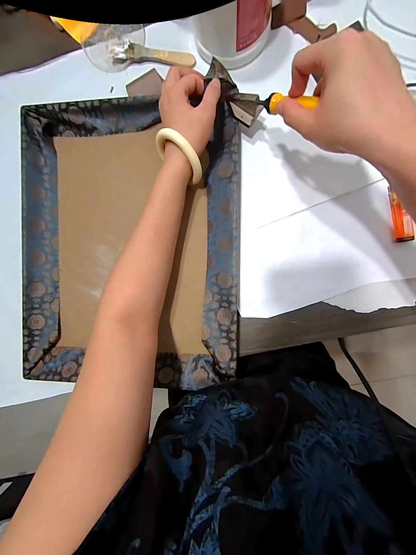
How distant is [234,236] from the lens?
318 mm

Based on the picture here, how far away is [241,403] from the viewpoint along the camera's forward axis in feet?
0.78

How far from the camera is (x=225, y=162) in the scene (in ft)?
1.04

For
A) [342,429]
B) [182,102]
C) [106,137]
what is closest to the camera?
[342,429]

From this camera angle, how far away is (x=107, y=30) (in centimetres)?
35.7

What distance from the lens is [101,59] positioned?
36.3cm

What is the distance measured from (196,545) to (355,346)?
1.15 meters

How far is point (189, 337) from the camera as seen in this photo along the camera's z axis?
0.35 m

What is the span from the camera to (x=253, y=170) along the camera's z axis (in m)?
0.34

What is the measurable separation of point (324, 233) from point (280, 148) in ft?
0.48

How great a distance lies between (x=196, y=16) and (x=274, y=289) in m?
0.40

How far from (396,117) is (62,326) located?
49.3cm

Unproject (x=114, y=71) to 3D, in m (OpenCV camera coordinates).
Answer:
(-0.156, -0.344, 0.364)

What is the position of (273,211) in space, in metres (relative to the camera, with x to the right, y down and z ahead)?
(0.102, -0.104, 0.341)

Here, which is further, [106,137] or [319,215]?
[106,137]

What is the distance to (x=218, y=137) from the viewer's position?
1.083 ft

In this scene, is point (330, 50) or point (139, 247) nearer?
point (330, 50)

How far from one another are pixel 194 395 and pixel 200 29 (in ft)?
1.64

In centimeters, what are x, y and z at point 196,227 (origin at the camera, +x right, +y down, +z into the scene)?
(-1.8, -8.0, 34.7)

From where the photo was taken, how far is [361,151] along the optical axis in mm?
190

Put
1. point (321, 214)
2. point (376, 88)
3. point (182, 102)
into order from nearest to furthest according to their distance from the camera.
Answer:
1. point (376, 88)
2. point (182, 102)
3. point (321, 214)

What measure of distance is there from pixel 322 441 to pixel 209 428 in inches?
3.83
